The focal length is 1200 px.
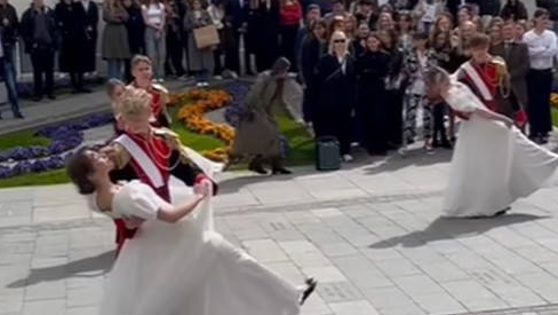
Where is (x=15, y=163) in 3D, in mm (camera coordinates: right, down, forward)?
(-3638, 81, 16800)

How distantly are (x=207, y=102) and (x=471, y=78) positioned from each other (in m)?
8.23

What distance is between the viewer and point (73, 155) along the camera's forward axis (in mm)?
6790

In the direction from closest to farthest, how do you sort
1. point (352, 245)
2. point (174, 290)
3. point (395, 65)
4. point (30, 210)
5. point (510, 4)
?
point (174, 290) < point (352, 245) < point (30, 210) < point (395, 65) < point (510, 4)

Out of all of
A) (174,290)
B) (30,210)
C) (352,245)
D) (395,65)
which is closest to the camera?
(174,290)

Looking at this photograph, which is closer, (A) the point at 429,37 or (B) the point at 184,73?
(A) the point at 429,37

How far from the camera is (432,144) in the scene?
17.2 meters

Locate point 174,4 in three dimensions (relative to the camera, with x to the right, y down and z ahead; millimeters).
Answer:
(-1909, -2805, 22123)

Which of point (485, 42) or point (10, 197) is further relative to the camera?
point (10, 197)

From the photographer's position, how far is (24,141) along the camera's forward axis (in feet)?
60.4

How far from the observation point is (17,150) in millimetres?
17401

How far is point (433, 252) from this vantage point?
10.7 metres

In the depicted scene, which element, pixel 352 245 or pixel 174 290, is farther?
pixel 352 245

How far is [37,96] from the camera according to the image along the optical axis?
2189cm

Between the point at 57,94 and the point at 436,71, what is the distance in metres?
11.3

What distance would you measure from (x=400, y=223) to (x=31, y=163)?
21.6 ft

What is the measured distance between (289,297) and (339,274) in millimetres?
2849

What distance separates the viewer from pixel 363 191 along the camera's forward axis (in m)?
14.1

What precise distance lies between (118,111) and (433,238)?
15.3ft

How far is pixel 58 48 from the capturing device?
2236cm

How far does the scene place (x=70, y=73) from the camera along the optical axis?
2290cm

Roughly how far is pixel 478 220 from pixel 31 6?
39.0 ft

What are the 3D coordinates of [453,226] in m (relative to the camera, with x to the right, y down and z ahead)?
(1.74, 0.68, 11.86)
